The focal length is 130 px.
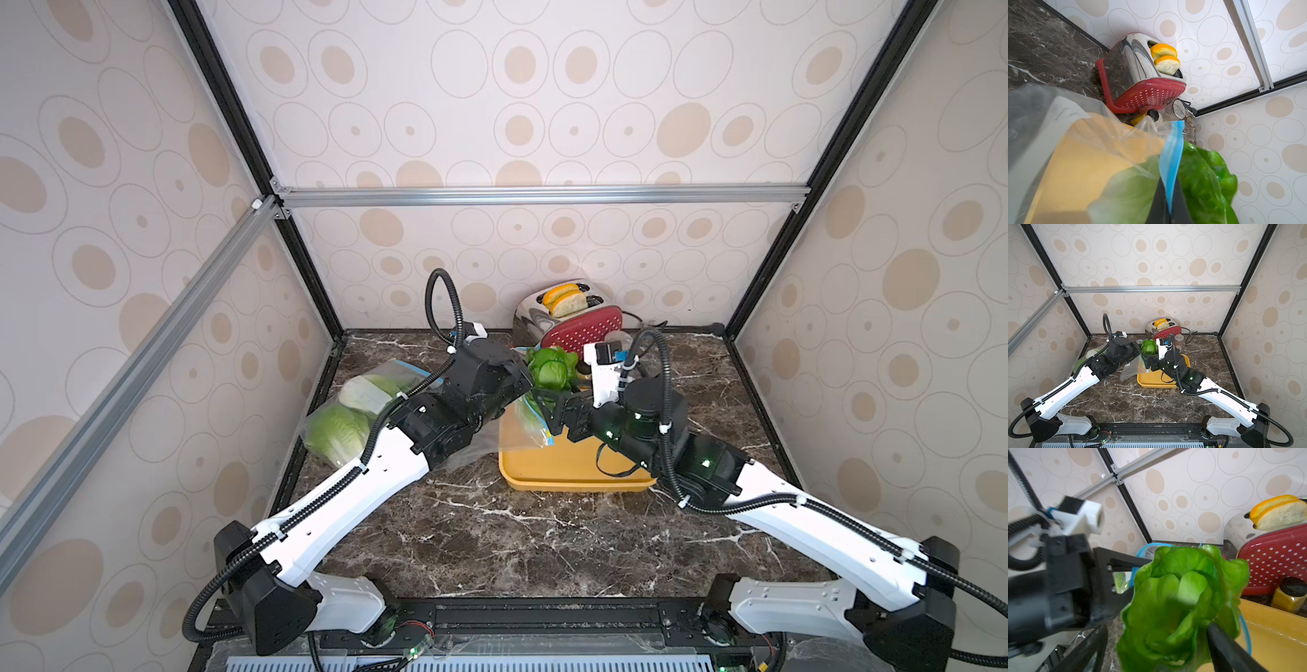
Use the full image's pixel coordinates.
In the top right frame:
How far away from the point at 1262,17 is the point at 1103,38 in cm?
56.0

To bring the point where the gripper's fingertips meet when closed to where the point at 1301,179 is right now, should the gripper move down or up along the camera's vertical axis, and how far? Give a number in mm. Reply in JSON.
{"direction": "down", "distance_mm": 194}

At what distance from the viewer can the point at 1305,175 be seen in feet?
1.421

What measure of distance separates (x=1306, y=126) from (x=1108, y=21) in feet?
2.851

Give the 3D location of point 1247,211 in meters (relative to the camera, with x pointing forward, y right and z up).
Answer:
(0.529, 0.405, -0.417)

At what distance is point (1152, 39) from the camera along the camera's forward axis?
38.3 centimetres

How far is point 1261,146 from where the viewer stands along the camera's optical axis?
0.570m

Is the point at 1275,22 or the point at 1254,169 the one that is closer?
the point at 1275,22

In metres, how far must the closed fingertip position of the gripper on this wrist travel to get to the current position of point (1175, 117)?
0.351

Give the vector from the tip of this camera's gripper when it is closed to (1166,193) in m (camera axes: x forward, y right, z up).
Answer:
(-0.022, -0.003, 0.006)

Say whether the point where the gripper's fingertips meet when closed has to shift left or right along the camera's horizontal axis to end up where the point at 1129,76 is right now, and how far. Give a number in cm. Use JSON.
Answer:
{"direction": "left", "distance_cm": 8.2}

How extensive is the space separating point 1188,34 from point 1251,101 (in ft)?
1.699

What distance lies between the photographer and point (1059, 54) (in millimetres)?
380

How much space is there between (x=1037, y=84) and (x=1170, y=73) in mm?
355

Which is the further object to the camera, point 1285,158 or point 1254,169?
point 1254,169

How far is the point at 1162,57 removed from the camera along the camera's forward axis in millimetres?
351

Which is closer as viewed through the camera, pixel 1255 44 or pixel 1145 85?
pixel 1145 85

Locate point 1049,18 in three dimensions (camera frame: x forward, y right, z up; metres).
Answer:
(0.389, -0.310, 0.254)

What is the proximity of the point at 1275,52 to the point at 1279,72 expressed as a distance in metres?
0.132

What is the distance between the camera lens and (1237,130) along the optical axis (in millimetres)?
670

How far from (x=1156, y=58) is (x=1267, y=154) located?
63.7 cm

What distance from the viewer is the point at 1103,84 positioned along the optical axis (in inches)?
16.12

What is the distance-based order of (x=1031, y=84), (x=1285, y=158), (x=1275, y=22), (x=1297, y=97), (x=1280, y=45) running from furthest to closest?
1. (x=1297, y=97)
2. (x=1285, y=158)
3. (x=1280, y=45)
4. (x=1275, y=22)
5. (x=1031, y=84)

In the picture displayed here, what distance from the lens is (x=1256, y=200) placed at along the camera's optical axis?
20.43 inches

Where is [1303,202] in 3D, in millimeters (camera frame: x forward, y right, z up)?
(416, 539, -310)

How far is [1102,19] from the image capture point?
1.458 feet

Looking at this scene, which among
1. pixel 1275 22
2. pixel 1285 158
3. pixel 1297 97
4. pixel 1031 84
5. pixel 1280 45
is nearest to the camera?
pixel 1031 84
